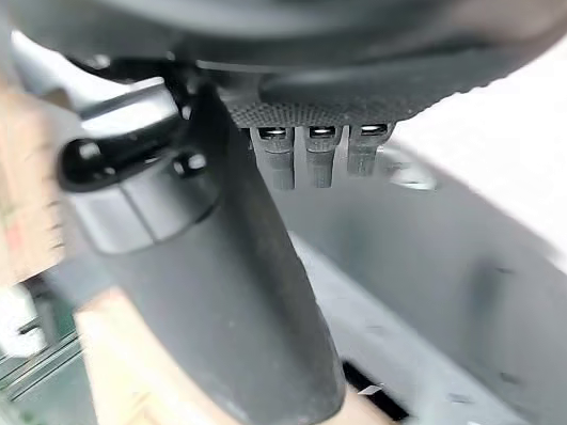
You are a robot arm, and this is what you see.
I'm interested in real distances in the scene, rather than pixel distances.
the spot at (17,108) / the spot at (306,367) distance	602 millimetres.
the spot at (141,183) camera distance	54 millimetres.
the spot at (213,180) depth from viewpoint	61 millimetres.
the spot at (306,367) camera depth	93 millimetres.
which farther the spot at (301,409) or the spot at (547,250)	The spot at (547,250).
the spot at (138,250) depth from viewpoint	61 millimetres.
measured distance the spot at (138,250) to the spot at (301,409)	71 millimetres.
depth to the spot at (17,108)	487 millimetres.
